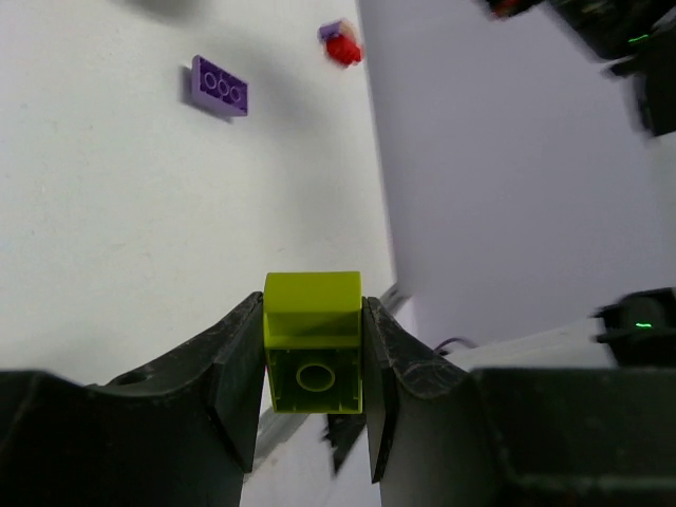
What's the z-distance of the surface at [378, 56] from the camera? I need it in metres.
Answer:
I'd say 0.755 m.
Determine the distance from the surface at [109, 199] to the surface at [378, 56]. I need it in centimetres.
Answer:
Around 61.8 cm, point to point.
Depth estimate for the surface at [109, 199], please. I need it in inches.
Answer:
It's 11.4 in away.
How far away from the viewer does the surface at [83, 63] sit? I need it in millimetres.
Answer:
277 mm from the camera.
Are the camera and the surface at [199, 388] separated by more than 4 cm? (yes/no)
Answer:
Yes.
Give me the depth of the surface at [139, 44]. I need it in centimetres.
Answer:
It's roughly 31.5 cm from the lens.
